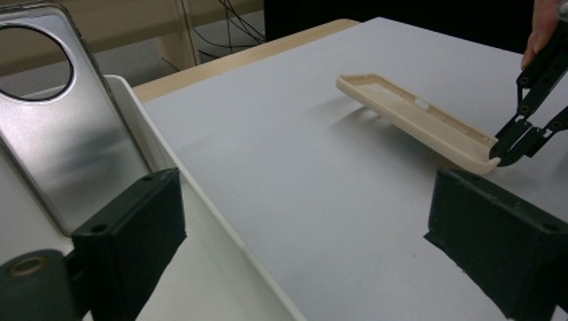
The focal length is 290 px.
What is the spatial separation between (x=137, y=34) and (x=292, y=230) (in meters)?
1.624

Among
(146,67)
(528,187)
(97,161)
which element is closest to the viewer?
(97,161)

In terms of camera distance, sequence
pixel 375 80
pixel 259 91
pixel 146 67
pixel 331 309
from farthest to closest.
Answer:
pixel 146 67, pixel 259 91, pixel 375 80, pixel 331 309

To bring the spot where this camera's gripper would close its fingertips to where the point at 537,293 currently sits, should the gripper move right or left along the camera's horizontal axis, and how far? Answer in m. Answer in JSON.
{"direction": "right", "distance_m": 0.046}

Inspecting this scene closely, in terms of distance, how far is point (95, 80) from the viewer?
229mm

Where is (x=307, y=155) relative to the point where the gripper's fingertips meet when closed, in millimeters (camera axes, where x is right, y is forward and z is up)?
(15, 190, 13)

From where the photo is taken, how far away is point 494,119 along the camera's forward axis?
13.44 inches

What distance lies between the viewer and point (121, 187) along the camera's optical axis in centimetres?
24.8

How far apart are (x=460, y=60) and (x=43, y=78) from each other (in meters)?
2.439

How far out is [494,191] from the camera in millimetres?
77

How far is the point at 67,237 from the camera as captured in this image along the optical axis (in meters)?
0.229

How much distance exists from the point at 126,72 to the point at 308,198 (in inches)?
83.39

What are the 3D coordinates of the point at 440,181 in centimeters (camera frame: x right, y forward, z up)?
(4.9, 9.1, -0.6)

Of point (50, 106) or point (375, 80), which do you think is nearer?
point (50, 106)

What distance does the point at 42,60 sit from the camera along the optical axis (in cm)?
131.1

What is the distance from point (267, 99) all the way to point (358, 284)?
260 millimetres

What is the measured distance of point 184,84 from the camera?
0.463 metres

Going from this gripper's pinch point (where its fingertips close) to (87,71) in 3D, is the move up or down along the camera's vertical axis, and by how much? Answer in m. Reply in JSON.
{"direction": "up", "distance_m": 0.077}

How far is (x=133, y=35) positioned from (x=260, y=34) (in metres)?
0.920

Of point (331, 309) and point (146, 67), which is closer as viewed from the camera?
point (331, 309)

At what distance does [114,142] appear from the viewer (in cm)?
24.0

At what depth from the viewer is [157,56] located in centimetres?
213.0

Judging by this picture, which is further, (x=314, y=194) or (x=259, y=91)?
(x=259, y=91)

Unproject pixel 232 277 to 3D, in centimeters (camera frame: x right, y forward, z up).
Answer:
(-3.2, 18.4, -7.4)

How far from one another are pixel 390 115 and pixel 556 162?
6.92 inches

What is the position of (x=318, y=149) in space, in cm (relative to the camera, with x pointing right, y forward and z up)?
(3.7, 31.0, 1.3)

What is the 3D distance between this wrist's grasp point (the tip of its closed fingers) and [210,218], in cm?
6.0
